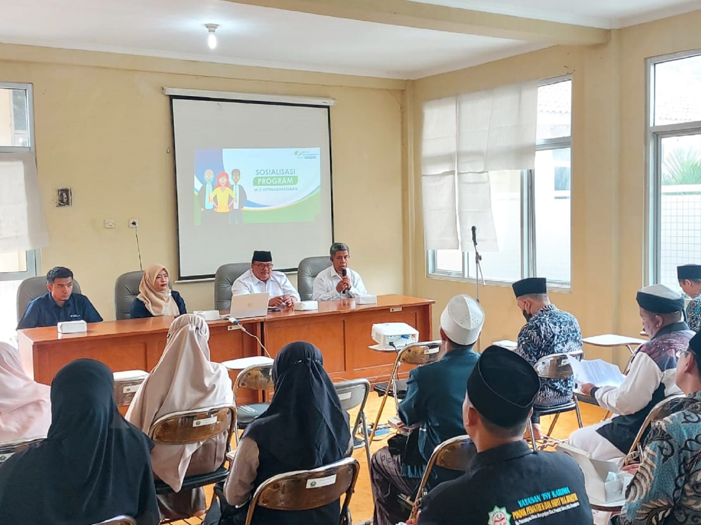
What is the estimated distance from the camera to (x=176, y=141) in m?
6.48

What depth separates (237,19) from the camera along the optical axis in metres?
5.25

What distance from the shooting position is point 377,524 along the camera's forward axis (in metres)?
2.97

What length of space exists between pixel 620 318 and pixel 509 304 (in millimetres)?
1243

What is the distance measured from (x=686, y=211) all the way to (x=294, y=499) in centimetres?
424

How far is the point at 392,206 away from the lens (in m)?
7.86

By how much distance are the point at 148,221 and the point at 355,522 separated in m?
3.95

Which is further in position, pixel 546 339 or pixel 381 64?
pixel 381 64

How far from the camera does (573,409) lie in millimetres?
4252

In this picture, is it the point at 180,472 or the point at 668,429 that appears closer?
the point at 668,429

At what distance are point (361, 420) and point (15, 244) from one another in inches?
151

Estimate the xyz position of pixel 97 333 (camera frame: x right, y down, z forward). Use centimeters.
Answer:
(-164, 46, 450)

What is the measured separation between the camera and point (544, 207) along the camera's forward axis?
6.41m

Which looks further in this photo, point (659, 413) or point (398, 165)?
point (398, 165)

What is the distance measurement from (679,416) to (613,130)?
4.19 metres

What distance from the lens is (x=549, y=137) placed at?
622 cm

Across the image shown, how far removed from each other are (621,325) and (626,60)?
2.15 meters

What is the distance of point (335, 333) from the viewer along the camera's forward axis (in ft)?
17.9

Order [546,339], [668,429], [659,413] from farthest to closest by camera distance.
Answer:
[546,339]
[659,413]
[668,429]

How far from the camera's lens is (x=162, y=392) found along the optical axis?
2.81 metres

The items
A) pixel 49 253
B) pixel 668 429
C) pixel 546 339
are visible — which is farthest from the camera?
pixel 49 253

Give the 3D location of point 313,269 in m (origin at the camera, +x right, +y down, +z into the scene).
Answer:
(-0.35, 0.07, 6.55)

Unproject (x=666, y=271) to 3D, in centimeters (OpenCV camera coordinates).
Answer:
(251, 7, 539)
